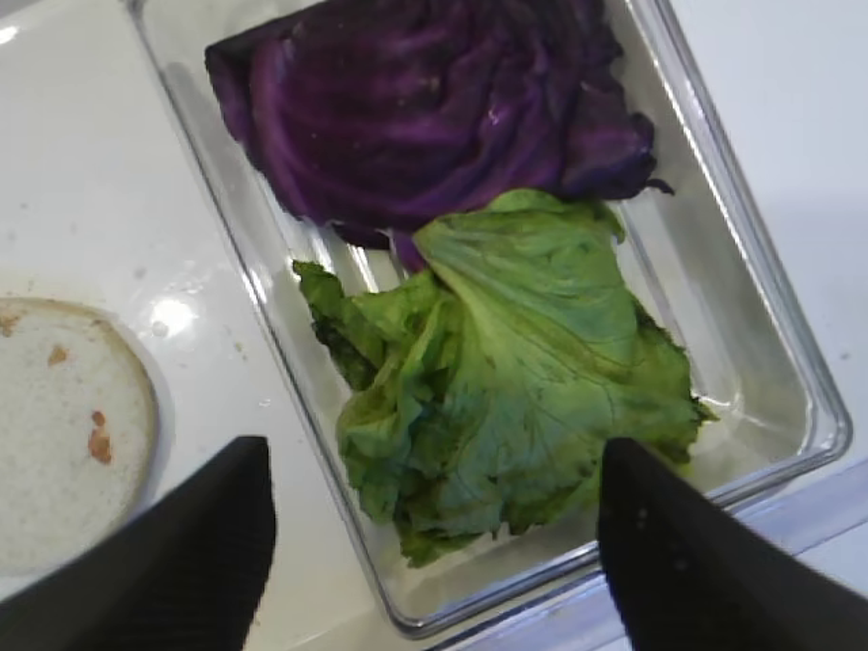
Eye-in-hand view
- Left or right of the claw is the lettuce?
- Right
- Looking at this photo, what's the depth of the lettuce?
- 19.2 cm
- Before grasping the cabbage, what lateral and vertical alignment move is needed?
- 0.0 cm left, 5.6 cm up
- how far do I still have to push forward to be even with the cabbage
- 9.0 cm
